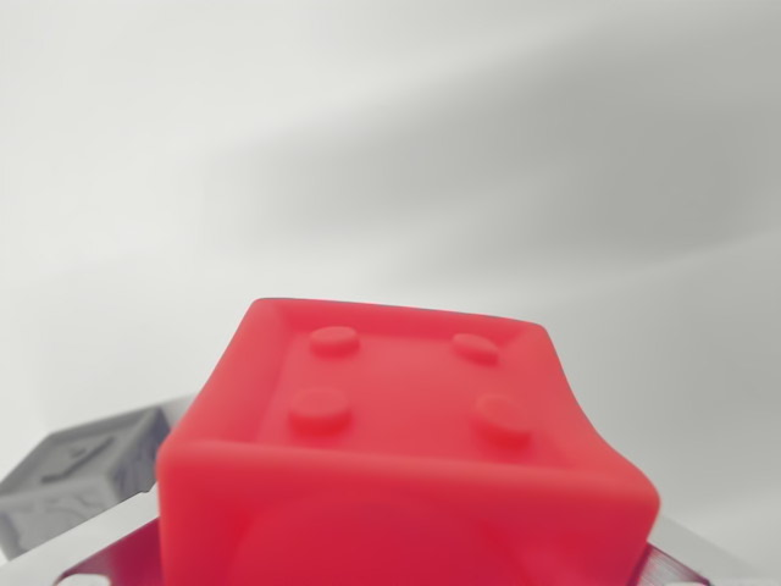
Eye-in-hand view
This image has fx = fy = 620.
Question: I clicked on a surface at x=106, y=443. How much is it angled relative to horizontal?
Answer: 89°

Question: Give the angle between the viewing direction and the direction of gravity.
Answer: 17°

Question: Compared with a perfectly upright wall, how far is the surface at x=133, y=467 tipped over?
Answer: 0°

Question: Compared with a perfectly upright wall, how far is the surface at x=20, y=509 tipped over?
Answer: 88°

